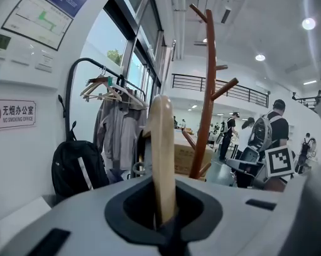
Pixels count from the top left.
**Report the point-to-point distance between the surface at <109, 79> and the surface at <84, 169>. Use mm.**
542 mm

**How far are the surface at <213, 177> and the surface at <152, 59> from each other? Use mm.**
3348 mm

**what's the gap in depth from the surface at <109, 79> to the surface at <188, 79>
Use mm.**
4263 mm

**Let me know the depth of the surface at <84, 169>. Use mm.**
408 mm

